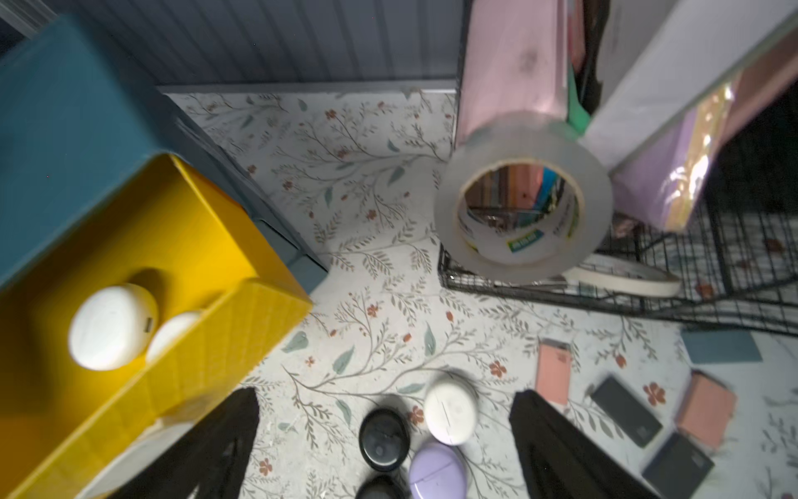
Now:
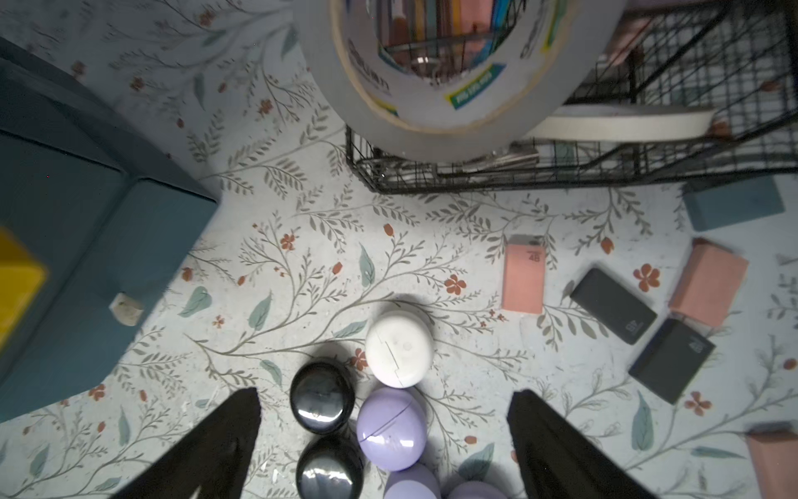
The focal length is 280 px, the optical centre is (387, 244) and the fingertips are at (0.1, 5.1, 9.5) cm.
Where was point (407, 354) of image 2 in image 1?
[457, 416]
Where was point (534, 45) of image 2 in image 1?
[561, 230]
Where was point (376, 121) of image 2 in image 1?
[465, 253]
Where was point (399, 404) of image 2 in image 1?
[446, 458]
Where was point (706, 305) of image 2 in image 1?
[704, 427]
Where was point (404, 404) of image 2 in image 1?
[451, 459]
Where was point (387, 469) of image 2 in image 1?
out of view
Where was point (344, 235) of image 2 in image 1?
[415, 314]
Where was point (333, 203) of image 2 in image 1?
[410, 289]
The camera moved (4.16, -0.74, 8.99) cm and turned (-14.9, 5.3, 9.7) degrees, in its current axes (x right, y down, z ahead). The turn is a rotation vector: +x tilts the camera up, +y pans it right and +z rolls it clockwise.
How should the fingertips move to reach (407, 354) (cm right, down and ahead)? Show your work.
Same point in image 1: (457, 416)
Lens distortion: small, but non-square pixels can throw off triangulation
Depth by eye ≈ 19.1 cm
Right of the camera ≈ 1.4 cm
Down from the camera ≈ 7.0 cm
From the fingertips = (right, down, depth) − fingertips = (1.4, 7.0, 19.1) − (0.1, 5.1, 9.5) = (1.3, 1.9, 9.6) cm
Between the fingers? no
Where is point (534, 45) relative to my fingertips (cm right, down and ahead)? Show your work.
Same point in image 1: (561, 230)
Lens distortion: small, but non-square pixels can throw off triangulation
Depth by eye ≈ 11.1 cm
Right of the camera ≈ 5.9 cm
Down from the camera ≈ -7.4 cm
From the fingertips = (right, down, depth) − fingertips = (5.9, -7.4, 11.1) − (0.1, 5.1, 9.5) = (5.8, -12.5, 1.6) cm
Between the fingers? no
